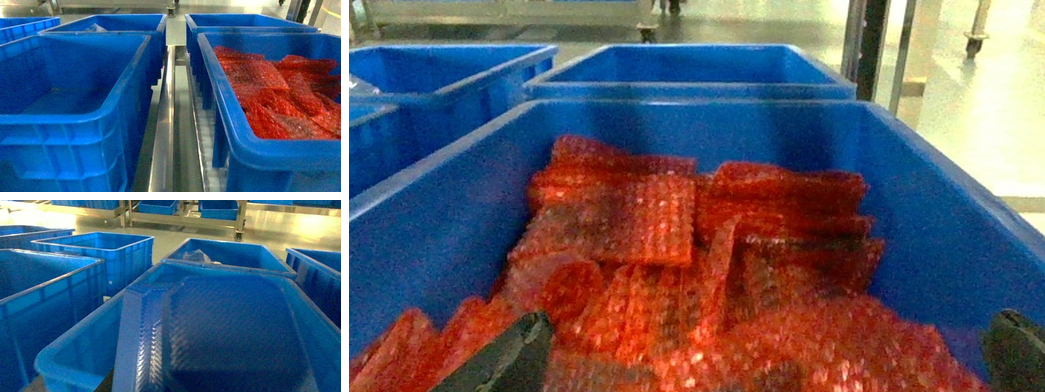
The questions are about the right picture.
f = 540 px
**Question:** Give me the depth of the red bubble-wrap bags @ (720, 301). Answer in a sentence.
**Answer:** The range from the camera to the red bubble-wrap bags @ (720, 301) is 33 cm.

